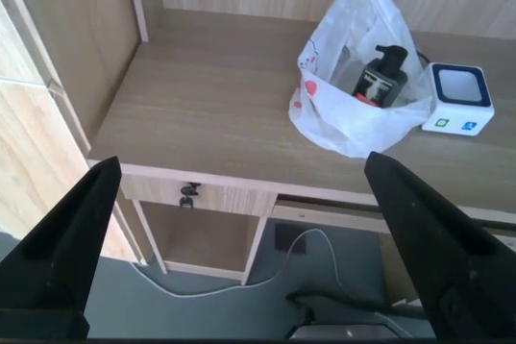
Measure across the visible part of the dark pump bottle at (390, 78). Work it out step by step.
Actual size ≈ 6.4 cm
Endpoints: (366, 66), (404, 86)
Size in the image = √((404 − 366)² + (86 − 66)²) = 43 px
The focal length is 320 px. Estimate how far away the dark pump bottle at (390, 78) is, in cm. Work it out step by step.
Distance from the camera = focal length × actual size / size in the image = 320 × 6.4 / 43 = 47.6 cm
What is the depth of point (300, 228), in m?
1.242
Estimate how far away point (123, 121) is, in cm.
56.1
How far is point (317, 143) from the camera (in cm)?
51.2
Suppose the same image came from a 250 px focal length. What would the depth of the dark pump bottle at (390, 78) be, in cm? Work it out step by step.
Distance from the camera = focal length × actual size / size in the image = 250 × 6.4 / 43 = 37.2 cm
